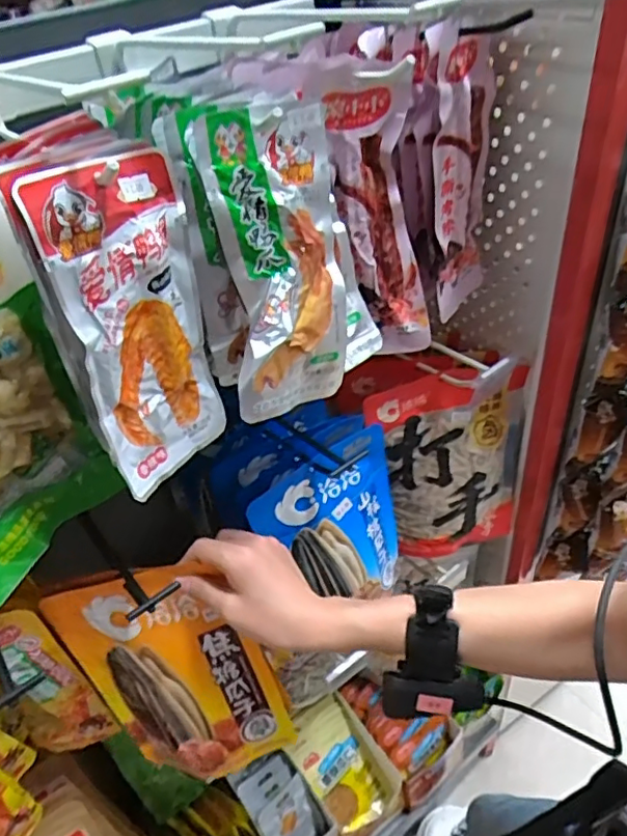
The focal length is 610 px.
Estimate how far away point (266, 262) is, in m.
0.372
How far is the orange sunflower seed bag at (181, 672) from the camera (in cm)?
50.9
